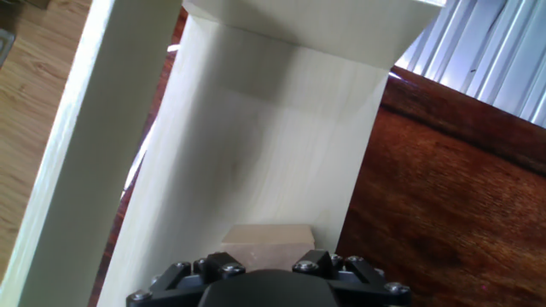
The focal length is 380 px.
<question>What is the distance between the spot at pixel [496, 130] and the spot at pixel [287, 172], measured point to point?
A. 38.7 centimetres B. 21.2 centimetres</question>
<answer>A. 38.7 centimetres</answer>
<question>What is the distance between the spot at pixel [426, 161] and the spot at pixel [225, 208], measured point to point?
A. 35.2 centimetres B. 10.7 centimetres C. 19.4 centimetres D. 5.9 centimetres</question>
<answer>A. 35.2 centimetres</answer>
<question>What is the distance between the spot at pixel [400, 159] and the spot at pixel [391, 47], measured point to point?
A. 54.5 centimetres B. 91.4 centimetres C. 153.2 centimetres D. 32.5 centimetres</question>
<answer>D. 32.5 centimetres</answer>
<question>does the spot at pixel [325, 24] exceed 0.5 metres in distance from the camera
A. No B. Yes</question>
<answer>A. No</answer>
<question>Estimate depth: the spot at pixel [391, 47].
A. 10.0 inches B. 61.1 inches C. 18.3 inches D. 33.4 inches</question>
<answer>A. 10.0 inches</answer>
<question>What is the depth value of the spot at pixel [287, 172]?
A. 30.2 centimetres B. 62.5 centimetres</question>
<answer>A. 30.2 centimetres</answer>
